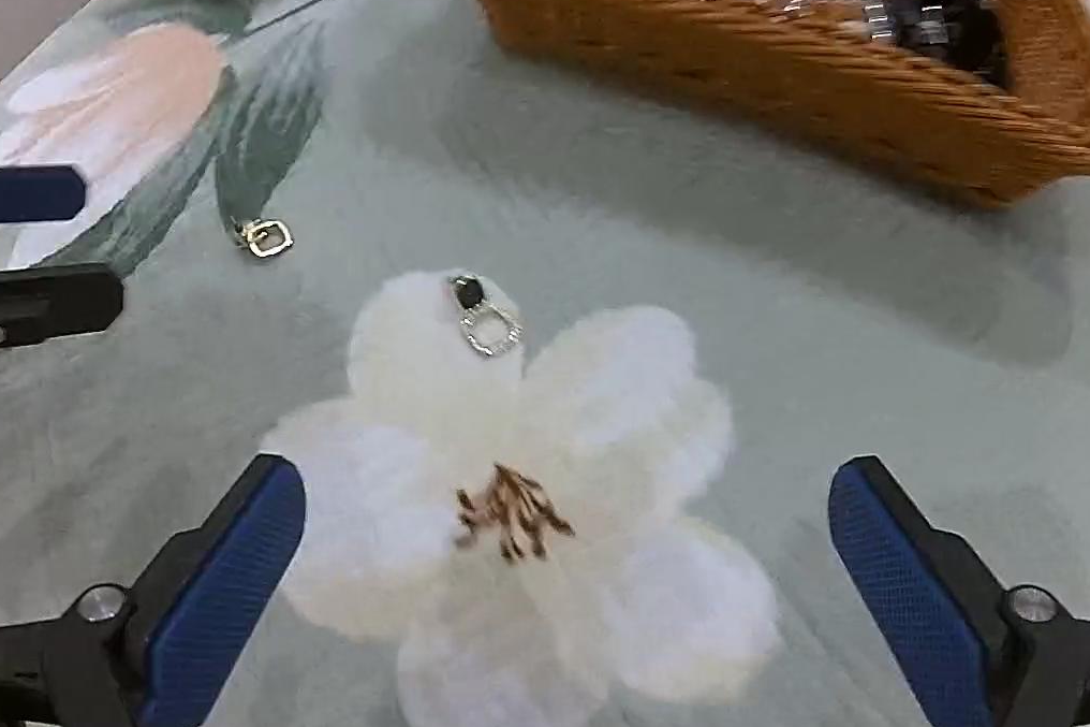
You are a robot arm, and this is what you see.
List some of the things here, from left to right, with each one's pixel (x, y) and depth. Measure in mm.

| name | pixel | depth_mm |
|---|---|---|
| silver earring | [264, 238] | 213 |
| silver earring | [489, 329] | 193 |

